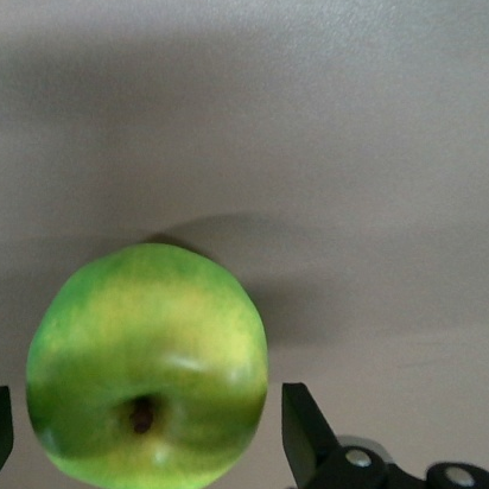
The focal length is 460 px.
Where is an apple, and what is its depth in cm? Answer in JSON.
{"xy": [146, 361], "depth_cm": 12.6}
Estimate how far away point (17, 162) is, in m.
0.166
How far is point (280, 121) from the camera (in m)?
0.157
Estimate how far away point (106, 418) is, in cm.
13.2
